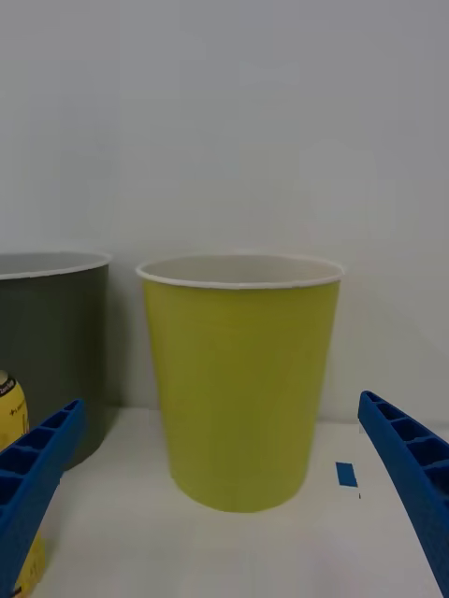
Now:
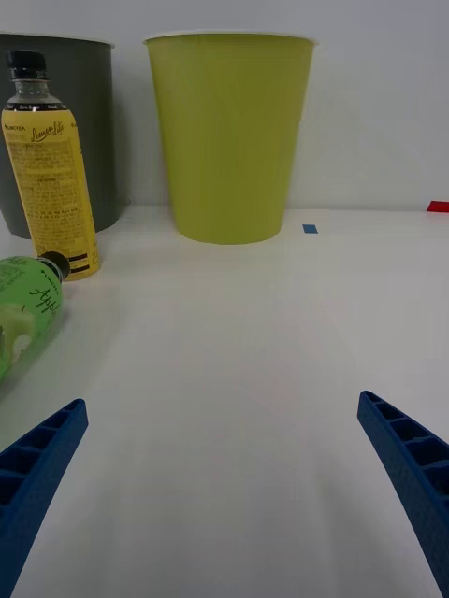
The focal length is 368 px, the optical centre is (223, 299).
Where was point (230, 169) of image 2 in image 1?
[236, 427]
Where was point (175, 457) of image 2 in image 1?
out of view
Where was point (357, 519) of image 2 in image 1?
out of view
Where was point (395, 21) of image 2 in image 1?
[433, 235]
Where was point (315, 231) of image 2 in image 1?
[352, 480]
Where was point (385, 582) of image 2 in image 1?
out of view
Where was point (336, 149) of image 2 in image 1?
[372, 359]
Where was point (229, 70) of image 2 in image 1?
[235, 326]
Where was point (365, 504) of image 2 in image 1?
out of view
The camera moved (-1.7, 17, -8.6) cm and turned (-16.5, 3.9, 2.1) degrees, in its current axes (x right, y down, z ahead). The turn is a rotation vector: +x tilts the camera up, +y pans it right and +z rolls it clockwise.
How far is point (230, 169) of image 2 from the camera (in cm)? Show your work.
In image 1: (236, 427)
Lens distortion: small
Corrected for the turn = (236, 427) rotated by (16.5, -3.9, -2.1) degrees = (213, 316)
Disparity in y = 316 − 169 = 147 px
Pixels from centre = 316 − 299 = 17 px
Depth = (focal length × move down − pixels from centre × move ahead) ÷ disparity = (368 × 17 − 17 × (-8.6)) ÷ 147 = (6256 − (-146.2)) ÷ 147 = 6402.2 ÷ 147 = 43.6 cm
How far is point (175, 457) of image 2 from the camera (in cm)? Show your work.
In image 1: out of view, so can't triangulate
Depth ≈ 20.9 cm
